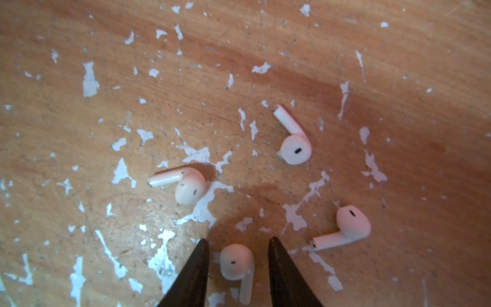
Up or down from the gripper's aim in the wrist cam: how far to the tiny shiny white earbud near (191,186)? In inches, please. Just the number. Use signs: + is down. -1.3
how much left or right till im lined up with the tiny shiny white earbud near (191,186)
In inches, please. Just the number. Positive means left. 0.9
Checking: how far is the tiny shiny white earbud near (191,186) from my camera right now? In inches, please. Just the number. 3.4
